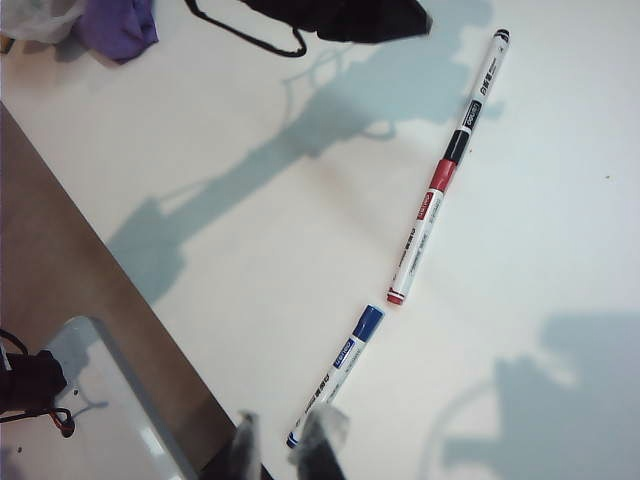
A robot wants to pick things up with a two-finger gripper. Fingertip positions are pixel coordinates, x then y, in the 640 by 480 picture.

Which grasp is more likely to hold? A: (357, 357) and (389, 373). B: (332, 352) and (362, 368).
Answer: B

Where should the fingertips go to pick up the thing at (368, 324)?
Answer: [[333, 346], [364, 369]]

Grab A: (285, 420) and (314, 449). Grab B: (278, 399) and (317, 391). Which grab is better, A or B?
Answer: A

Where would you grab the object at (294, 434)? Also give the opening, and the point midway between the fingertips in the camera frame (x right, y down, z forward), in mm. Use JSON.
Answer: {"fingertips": [[286, 422], [315, 443]], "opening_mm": 34, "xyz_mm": [-23, 178, 418]}

